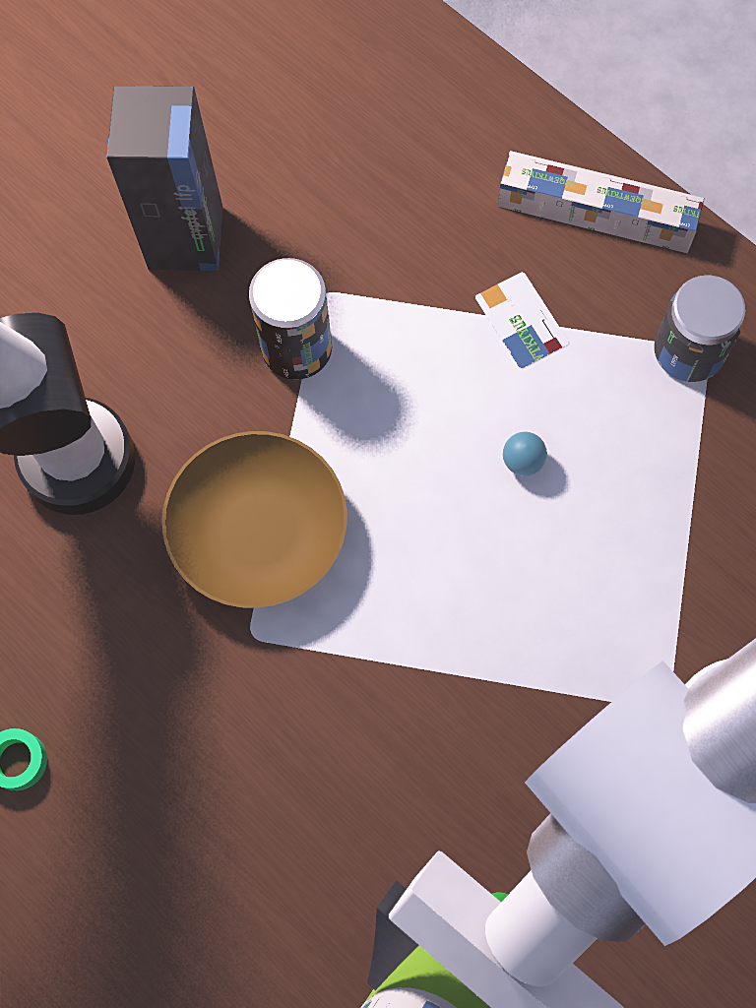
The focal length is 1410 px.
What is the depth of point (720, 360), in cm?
126.7
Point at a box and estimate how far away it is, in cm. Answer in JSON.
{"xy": [165, 176], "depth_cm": 119.0}
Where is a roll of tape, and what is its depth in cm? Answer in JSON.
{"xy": [34, 764], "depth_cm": 119.0}
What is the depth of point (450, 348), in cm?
132.2
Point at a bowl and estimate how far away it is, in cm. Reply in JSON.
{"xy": [254, 519], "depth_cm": 126.9}
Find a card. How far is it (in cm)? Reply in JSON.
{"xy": [522, 320], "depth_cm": 132.9}
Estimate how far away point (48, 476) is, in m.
1.253
